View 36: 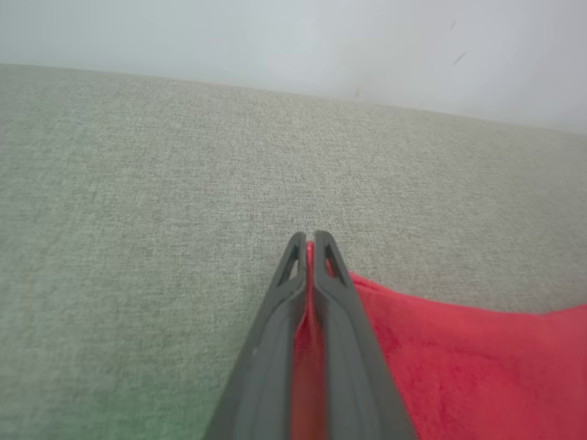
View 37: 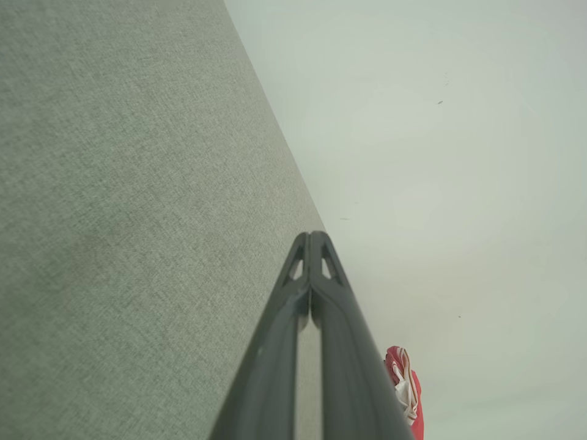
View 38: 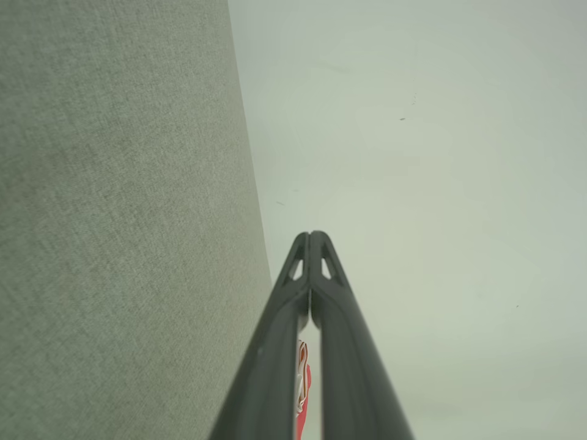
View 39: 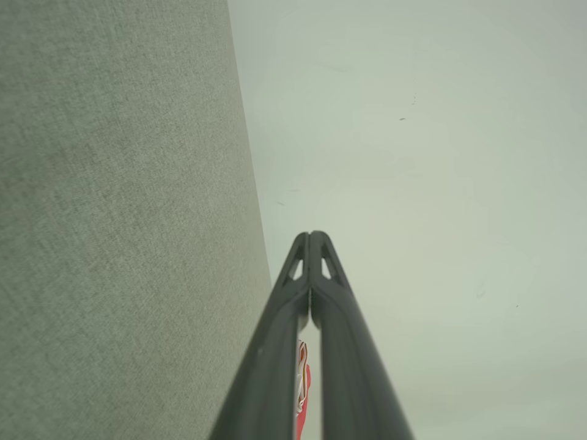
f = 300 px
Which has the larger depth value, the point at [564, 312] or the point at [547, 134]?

point at [564, 312]

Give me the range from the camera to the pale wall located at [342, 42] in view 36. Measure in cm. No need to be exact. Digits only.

36

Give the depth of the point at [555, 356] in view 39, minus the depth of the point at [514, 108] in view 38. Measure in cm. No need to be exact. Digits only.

6

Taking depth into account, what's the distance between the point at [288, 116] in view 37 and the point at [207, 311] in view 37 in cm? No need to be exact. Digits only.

48

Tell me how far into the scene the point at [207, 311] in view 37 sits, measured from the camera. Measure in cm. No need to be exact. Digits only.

21

